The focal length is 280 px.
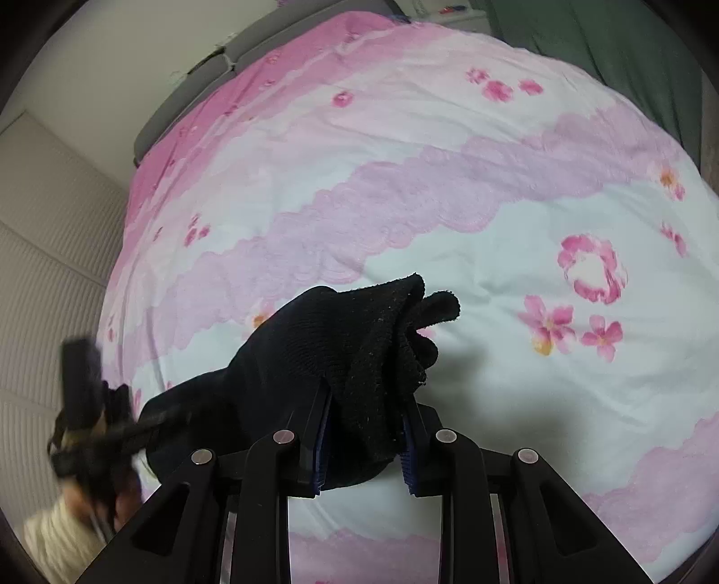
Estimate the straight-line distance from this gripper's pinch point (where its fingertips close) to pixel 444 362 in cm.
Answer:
11.0

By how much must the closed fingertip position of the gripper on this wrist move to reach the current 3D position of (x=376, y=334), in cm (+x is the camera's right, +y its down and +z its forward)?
(0.5, -2.6, -1.8)

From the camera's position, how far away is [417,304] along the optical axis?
11.6 cm

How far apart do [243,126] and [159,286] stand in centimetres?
46.5

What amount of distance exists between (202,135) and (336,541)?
1.22m

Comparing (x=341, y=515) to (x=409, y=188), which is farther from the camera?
(x=409, y=188)

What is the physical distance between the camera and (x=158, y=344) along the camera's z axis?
0.42 m

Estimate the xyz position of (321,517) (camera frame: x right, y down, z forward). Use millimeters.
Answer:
(-39, 200, 209)

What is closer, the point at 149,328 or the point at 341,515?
the point at 341,515

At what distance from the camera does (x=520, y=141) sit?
0.23 metres

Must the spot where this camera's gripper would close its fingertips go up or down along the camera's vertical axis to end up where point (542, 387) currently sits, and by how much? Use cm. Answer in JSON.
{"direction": "down", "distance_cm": 2.3}

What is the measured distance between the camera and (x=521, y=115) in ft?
0.77

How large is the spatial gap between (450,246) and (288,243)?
20.0cm

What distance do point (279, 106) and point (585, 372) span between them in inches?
30.07

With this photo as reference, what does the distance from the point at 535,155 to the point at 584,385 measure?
0.24m

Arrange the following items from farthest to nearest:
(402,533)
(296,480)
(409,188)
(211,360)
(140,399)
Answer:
(140,399) > (211,360) > (409,188) > (402,533) > (296,480)

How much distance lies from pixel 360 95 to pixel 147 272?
24.13 inches

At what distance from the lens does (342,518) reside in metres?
0.20

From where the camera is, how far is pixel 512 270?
212 millimetres

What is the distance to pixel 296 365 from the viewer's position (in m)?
0.12

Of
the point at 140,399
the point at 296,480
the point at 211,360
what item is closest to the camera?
the point at 296,480

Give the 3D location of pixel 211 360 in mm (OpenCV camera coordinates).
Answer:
(-204, 70, 331)

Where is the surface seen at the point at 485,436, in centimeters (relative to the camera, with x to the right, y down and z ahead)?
(9.4, 9.7, 18.0)

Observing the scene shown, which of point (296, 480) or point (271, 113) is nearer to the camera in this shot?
point (296, 480)

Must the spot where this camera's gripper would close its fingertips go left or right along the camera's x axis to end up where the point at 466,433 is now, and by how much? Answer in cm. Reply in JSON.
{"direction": "right", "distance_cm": 7.9}

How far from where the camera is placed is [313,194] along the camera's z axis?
33.6 cm

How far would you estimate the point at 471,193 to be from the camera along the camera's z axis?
0.24 meters
